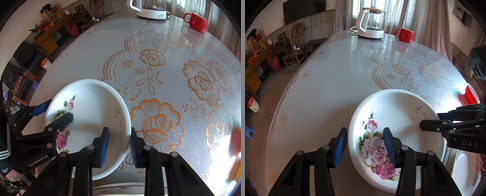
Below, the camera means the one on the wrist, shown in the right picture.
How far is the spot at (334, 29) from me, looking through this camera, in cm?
Roughly 115.9 centimetres.
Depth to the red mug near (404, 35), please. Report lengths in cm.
Roughly 38.9 centimetres.
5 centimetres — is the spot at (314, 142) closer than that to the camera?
Nope.
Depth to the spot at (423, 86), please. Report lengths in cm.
Roughly 20.6 centimetres.
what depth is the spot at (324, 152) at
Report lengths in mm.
Roughly 69 millimetres.
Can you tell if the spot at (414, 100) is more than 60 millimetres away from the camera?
Yep.
